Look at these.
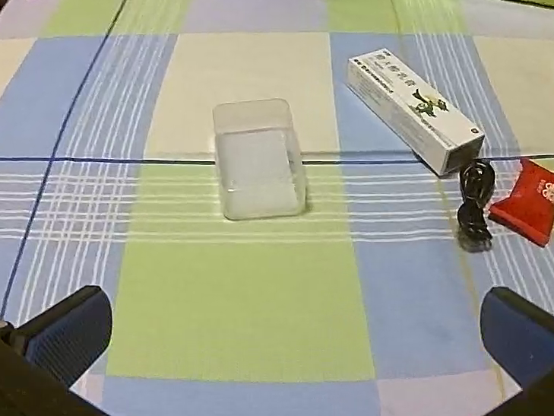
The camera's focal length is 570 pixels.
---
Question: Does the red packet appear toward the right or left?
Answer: right

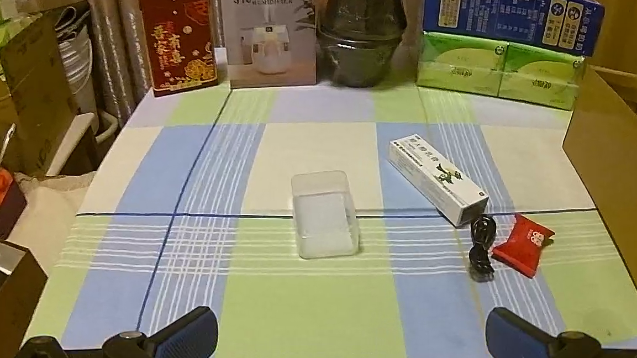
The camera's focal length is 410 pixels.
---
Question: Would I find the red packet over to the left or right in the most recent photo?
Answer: right

